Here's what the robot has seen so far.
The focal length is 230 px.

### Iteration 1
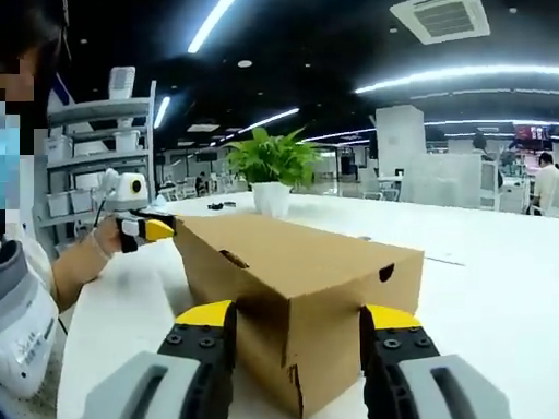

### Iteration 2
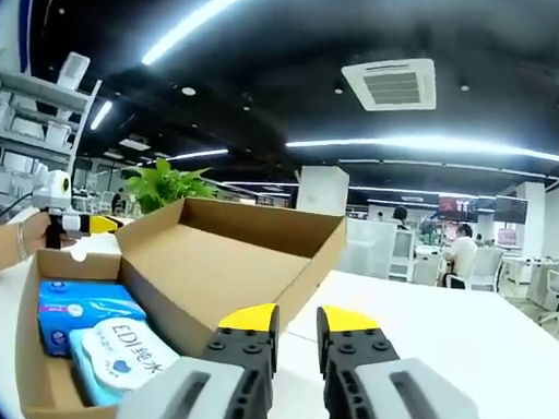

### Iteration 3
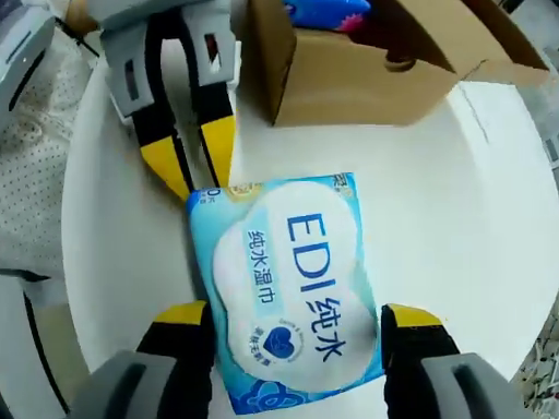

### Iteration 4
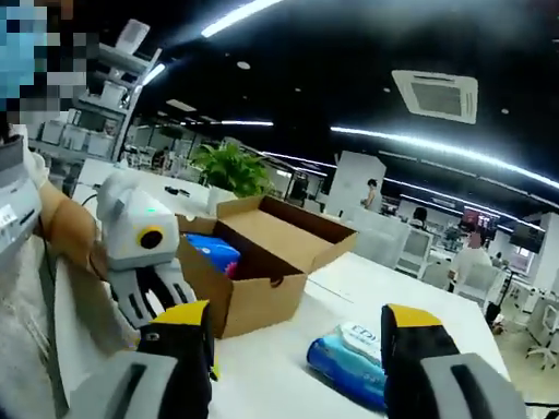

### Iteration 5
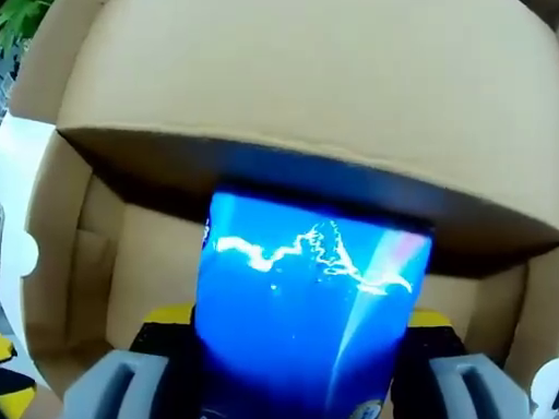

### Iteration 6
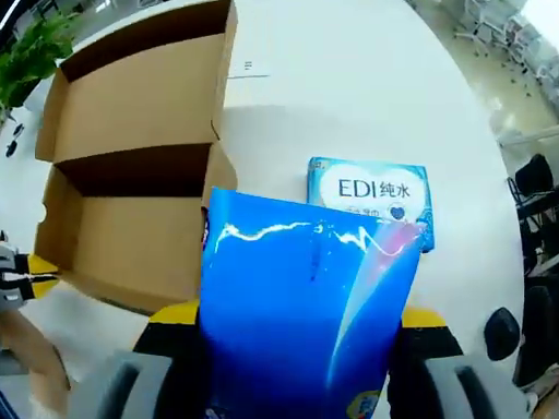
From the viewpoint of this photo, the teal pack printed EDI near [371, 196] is 7.8 in away.
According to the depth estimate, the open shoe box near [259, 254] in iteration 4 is 17.1 in from the camera.
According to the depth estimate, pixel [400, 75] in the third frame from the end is 72.8 in from the camera.
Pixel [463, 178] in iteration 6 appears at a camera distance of 10.3 in.
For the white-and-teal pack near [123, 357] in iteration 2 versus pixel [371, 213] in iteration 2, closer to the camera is the white-and-teal pack near [123, 357] in iteration 2.
